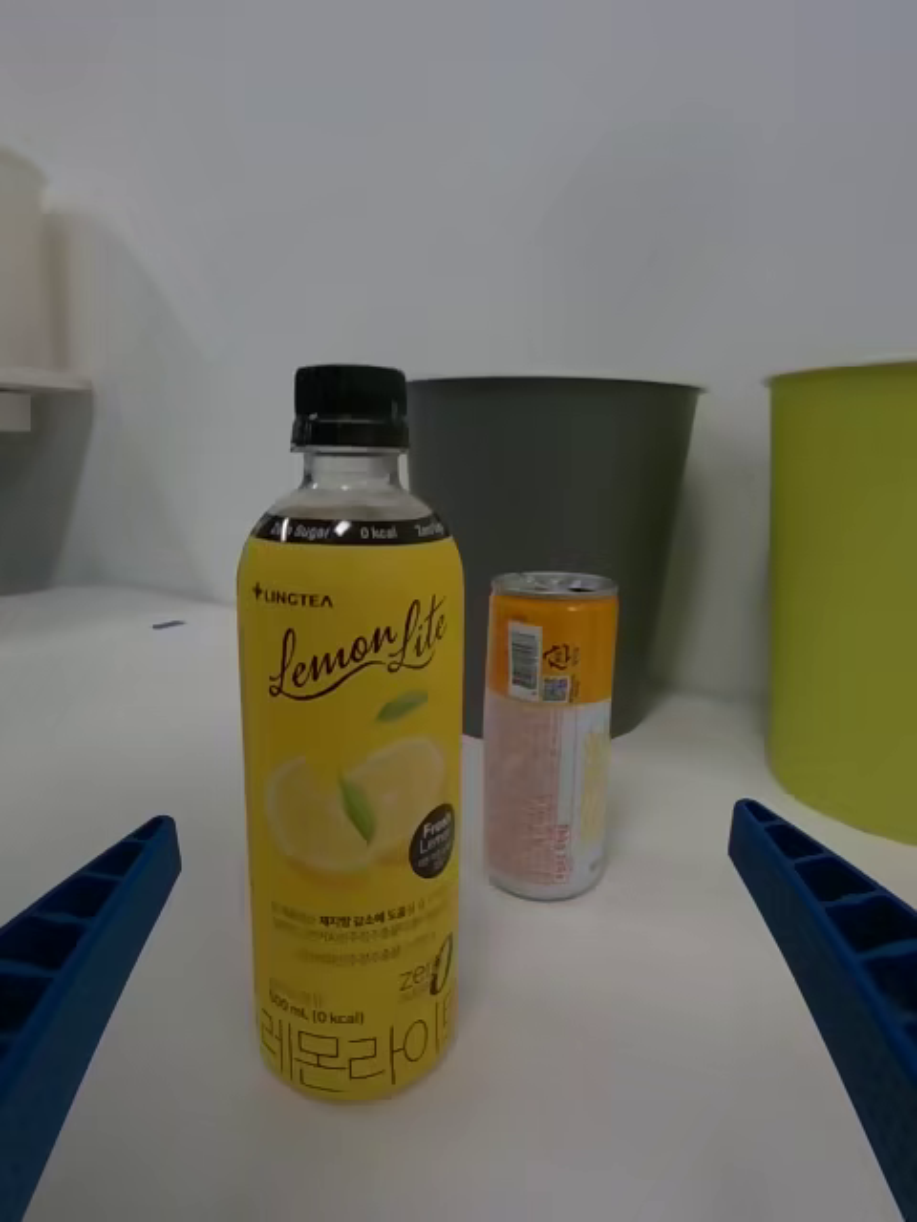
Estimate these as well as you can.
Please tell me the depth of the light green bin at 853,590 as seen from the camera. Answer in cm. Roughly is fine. approx. 36 cm
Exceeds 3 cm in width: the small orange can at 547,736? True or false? true
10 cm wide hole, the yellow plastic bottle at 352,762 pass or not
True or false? true
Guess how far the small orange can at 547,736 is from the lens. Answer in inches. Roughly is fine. approx. 12 in
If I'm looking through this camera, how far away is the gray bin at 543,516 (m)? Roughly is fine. approx. 0.44 m
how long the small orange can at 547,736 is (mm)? approx. 137 mm
